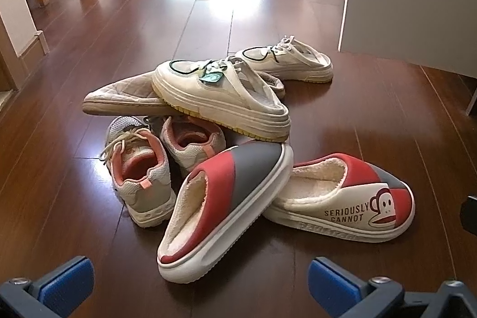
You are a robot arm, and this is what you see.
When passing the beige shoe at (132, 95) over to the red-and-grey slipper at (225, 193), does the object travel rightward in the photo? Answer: Yes.
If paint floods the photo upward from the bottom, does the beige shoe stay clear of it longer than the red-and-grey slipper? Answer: Yes.
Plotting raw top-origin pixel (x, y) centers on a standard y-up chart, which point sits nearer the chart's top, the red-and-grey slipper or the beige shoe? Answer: The red-and-grey slipper.
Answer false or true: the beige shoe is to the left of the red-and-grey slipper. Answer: True.
